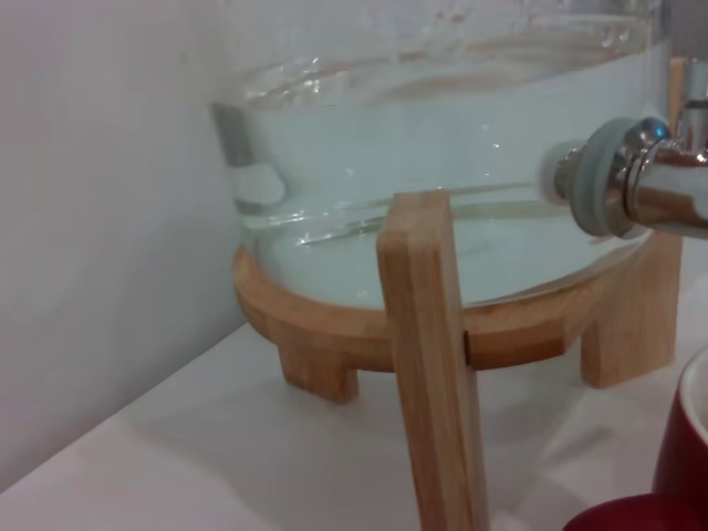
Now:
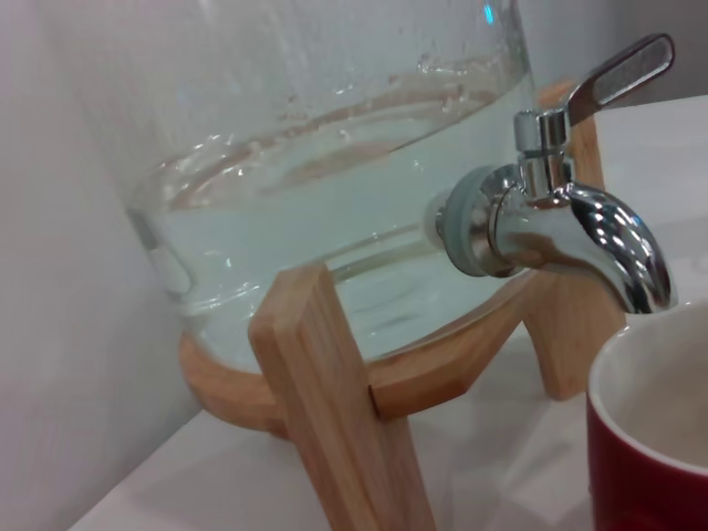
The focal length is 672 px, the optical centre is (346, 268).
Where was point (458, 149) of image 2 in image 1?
[606, 91]
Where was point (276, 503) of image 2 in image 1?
[291, 452]
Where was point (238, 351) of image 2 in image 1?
[315, 278]
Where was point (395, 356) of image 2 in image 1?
[492, 306]
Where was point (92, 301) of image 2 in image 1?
[119, 217]
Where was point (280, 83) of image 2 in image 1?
out of view
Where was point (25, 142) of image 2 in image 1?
[78, 33]
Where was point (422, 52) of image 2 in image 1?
out of view
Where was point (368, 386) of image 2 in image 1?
[465, 331]
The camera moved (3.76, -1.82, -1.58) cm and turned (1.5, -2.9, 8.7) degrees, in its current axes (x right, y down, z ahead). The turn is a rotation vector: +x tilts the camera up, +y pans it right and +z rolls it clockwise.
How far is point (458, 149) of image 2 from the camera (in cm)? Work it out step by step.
Same point in image 1: (606, 91)
Lens distortion: small
With the camera's turn undone = (606, 91) rotated by (-1.5, 2.9, -8.7) degrees = (615, 66)
Parallax in x = 615 - 458 = 157 px
Pixels from centre = 615 - 346 = 269 px
Depth = (focal length * move right - pixels from centre * move ahead) / parallax = (672 * 3.76 - 269 * (-1.58)) / 157 = (2526.72 - (-425.02)) / 157 = 2951.74 / 157 = 18.8 cm
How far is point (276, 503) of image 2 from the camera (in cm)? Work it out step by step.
Same point in image 1: (291, 452)
Lens distortion: small
With the camera's turn undone = (291, 452) rotated by (-1.5, 2.9, -8.7) degrees = (355, 474)
Parallax in x = 355 - 276 = 79 px
Pixels from centre = 355 - 346 = 9 px
Depth = (focal length * move right - pixels from centre * move ahead) / parallax = (672 * 3.76 - 9 * (-1.58)) / 79 = (2526.72 - (-14.22)) / 79 = 2540.94 / 79 = 32.2 cm
